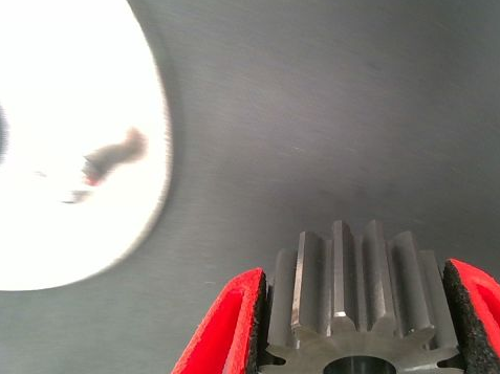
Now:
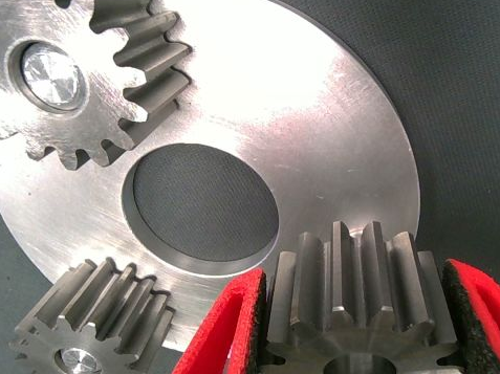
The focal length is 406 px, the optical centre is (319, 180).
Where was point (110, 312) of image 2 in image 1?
out of view
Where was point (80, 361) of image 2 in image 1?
out of view
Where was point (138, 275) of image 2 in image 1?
out of view
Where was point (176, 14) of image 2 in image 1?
out of view
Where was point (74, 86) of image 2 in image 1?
out of view
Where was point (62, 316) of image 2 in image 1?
out of view
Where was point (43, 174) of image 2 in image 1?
out of view
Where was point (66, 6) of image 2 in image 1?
out of view
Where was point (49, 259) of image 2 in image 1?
out of view
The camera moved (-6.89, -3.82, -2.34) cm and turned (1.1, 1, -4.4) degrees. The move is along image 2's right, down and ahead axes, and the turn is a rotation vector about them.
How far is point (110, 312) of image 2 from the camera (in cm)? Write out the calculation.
Same point in image 1: out of view, so can't triangulate
Estimated depth ≈ 12.6 cm
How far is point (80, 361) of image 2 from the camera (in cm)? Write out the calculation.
Same point in image 1: out of view, so can't triangulate
Estimated depth ≈ 12.6 cm
